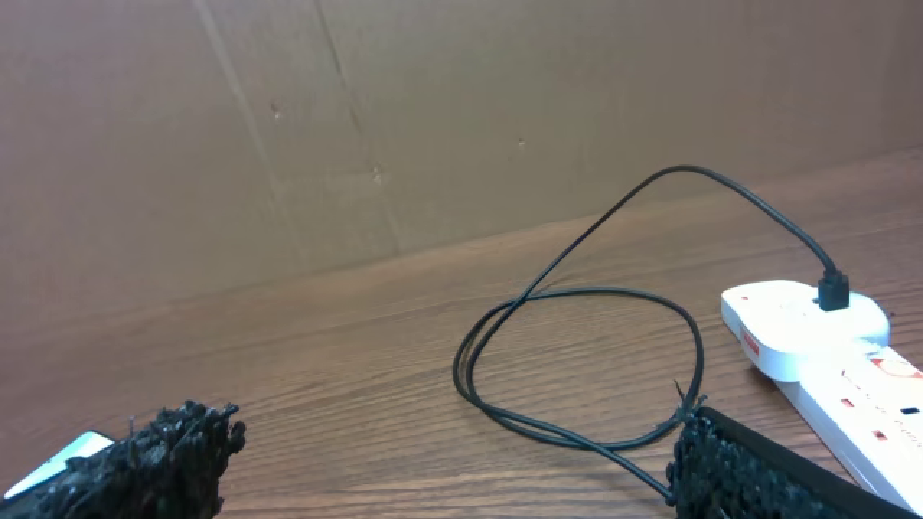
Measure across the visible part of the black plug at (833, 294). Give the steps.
Physical size ≈ 2.2 cm
Edges: (833, 271), (833, 309)
Size in pixels = 309 − 271 = 38 px
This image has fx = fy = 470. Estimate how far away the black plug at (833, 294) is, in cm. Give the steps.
Distance from the camera = focal length × physical size ÷ size in pixels = 470 × 2.2 ÷ 38 = 27.2 cm
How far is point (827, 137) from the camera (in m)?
0.56
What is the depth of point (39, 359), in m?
0.67
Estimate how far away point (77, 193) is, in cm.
66.3
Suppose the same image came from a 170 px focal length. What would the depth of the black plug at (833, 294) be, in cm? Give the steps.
Distance from the camera = focal length × physical size ÷ size in pixels = 170 × 2.2 ÷ 38 = 9.8 cm
